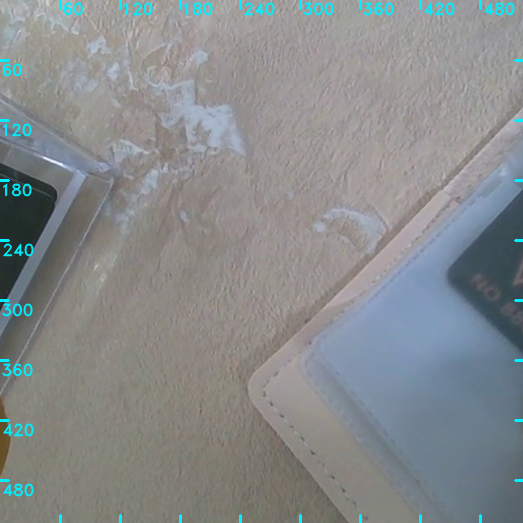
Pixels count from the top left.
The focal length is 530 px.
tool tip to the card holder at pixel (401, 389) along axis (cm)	1
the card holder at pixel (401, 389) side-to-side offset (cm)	3 to the right
